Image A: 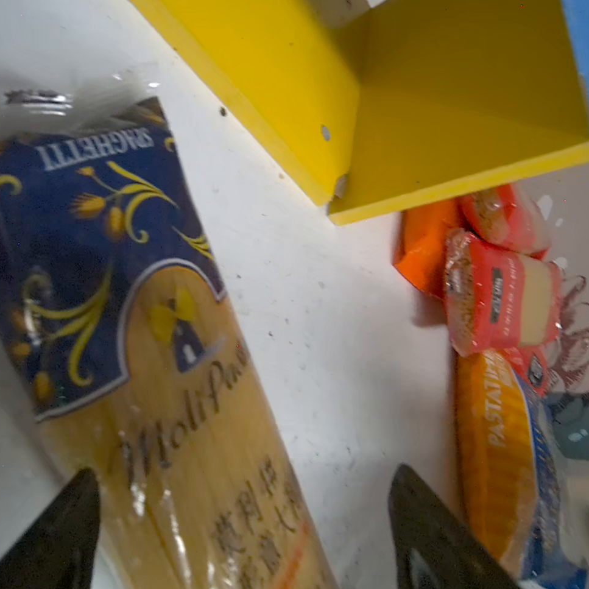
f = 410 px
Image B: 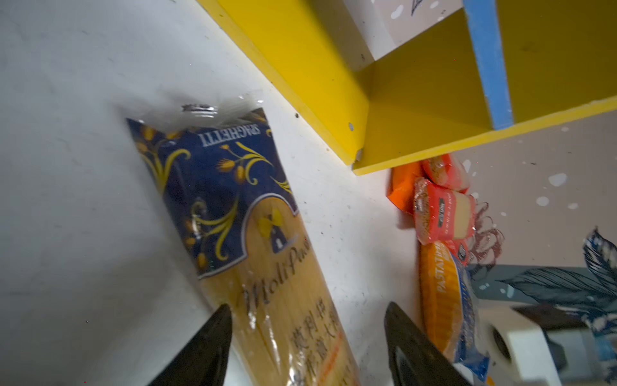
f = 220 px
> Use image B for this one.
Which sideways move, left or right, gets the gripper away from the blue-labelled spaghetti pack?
right
